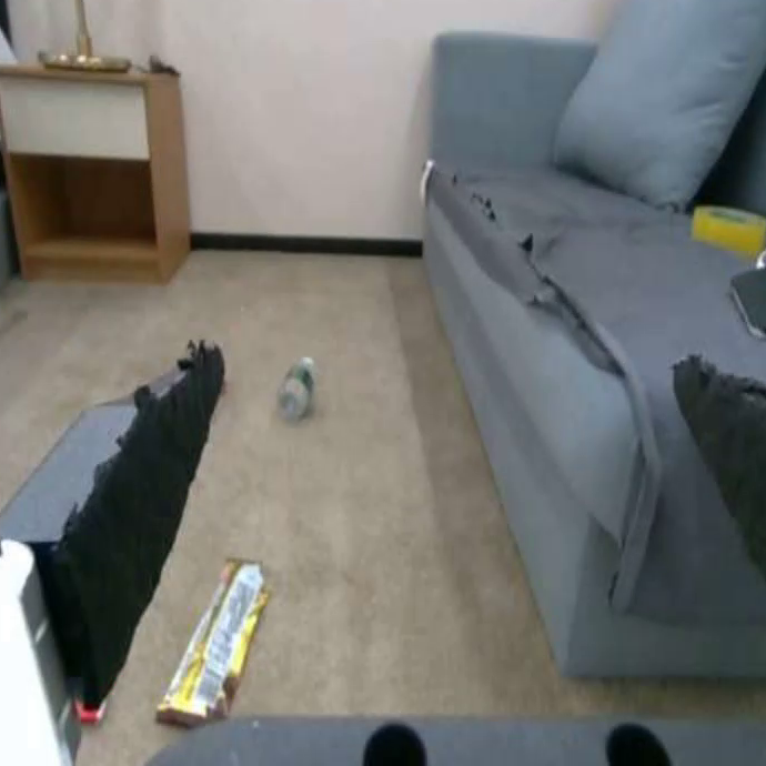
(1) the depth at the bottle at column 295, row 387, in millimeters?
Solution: 1052
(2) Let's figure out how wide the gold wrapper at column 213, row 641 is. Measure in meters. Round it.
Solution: 0.07
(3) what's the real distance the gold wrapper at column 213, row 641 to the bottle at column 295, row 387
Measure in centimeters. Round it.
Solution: 47
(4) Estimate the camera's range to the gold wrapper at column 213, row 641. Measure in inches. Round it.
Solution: 25
